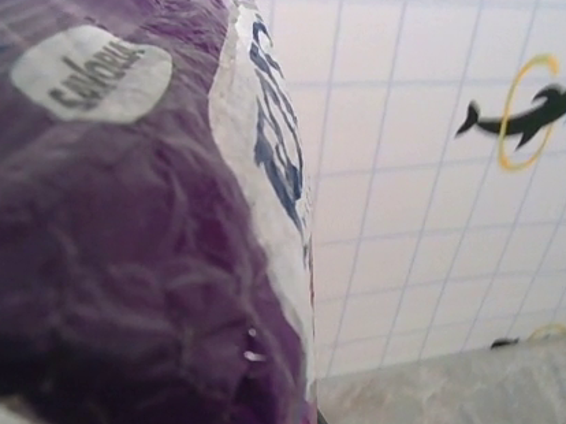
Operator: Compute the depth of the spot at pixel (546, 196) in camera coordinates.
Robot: Approx. 26.9 inches
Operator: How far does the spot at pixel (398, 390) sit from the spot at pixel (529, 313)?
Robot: Approx. 9.9 inches
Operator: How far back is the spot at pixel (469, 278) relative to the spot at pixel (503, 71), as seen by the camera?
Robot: Approx. 5.5 inches
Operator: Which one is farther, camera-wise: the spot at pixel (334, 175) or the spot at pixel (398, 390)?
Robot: The spot at pixel (398, 390)
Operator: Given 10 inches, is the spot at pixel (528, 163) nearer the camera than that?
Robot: No
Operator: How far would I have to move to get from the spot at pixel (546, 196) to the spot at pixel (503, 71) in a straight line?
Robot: Approx. 7.6 inches
